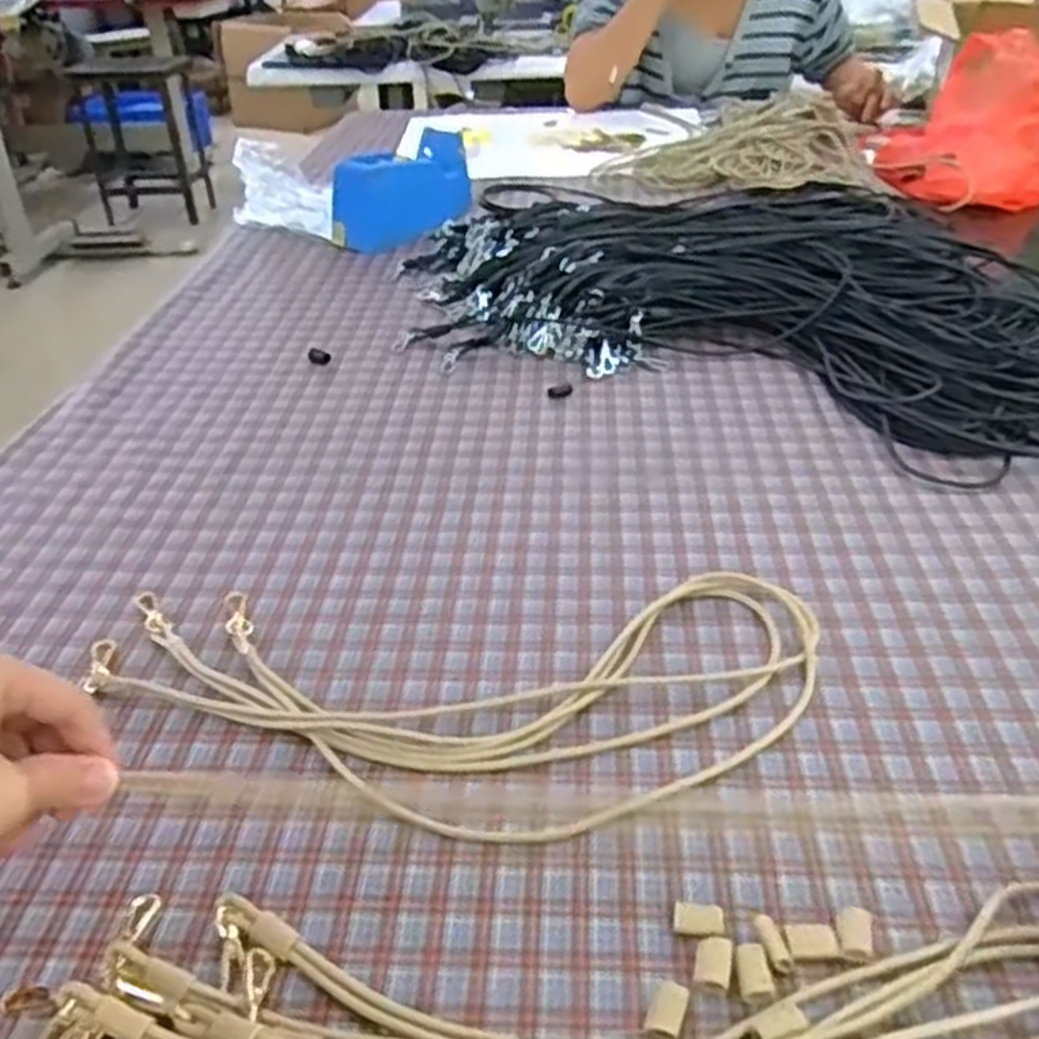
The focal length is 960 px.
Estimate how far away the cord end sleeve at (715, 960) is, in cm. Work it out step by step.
Edges: (713, 936), (713, 987)
Physical size ≈ 2.0 cm
Size in the image = 987 − 936 = 51 px
Depth = focal length × physical size ÷ size in the image = 960 × 2.0 ÷ 51 = 37.6 cm
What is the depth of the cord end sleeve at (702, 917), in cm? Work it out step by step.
Edges: (672, 918), (725, 922)
Physical size ≈ 2.2 cm
Size in the image = √((725 − 672)² + (922 − 918)²) = 53 px
Depth = focal length × physical size ÷ size in the image = 960 × 2.2 ÷ 53 = 39.8 cm
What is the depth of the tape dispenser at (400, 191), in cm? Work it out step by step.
Edges: (331, 217), (467, 169)
Physical size ≈ 17.7 cm
Size in the image = √((467 − 331)² + (217 − 169)²) = 144 px
Depth = focal length × physical size ÷ size in the image = 960 × 17.7 ÷ 144 = 118.0 cm
